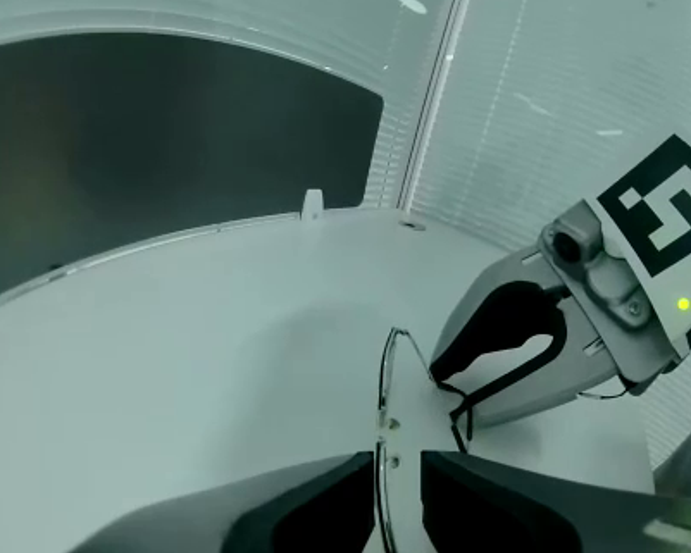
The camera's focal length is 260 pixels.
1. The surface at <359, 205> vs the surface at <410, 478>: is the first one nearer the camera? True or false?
false
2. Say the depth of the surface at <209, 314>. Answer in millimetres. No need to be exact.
229 mm
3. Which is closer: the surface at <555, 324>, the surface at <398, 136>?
the surface at <555, 324>
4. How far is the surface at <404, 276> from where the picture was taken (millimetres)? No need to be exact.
353 mm
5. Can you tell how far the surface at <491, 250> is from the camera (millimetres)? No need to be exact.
577 mm
